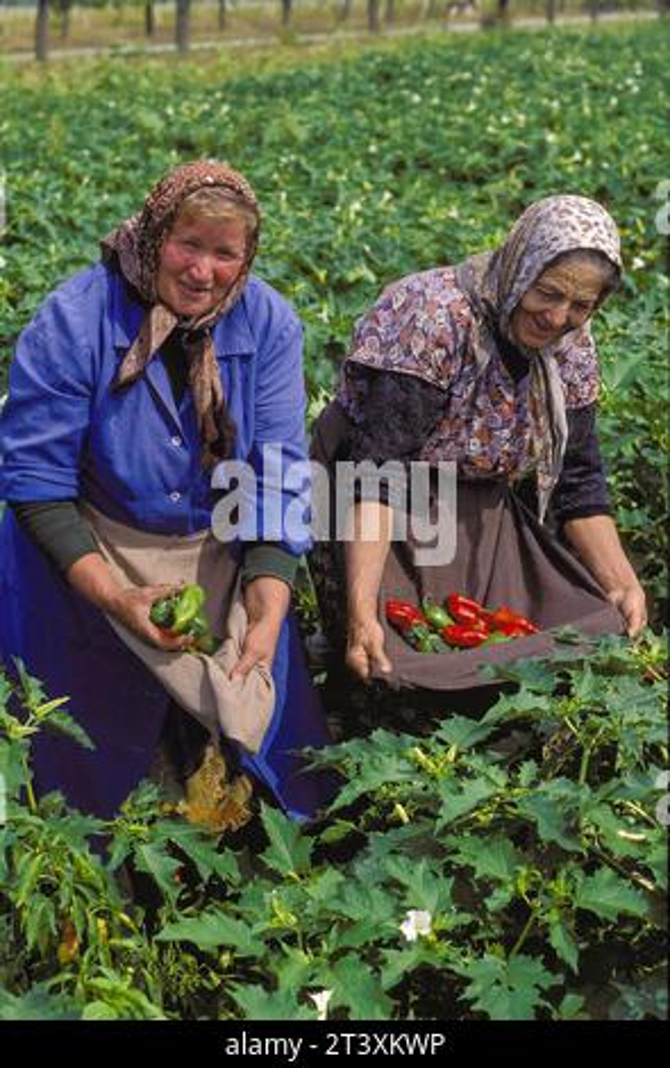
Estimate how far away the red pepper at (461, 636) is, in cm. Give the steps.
Edges: (441, 631), (486, 641)
Physical span ≈ 9.7 cm
Apparent span = sqrt((486 - 441)^2 + (641 - 631)^2) = 46 px
Focal length ≈ 1720 px
Depth = focal length * physical span / apparent span = 1720 * 9.7 / 46 = 362.7 cm
